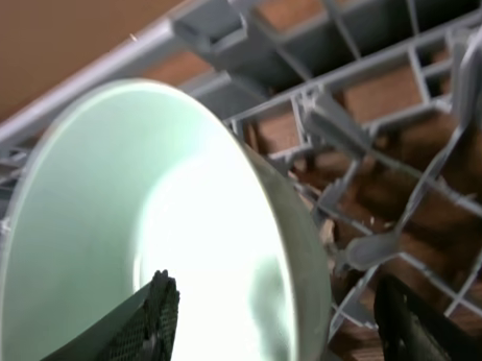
Euclidean distance, fingertips → the light green bowl at (141, 225)? Roughly is fine. 3 inches
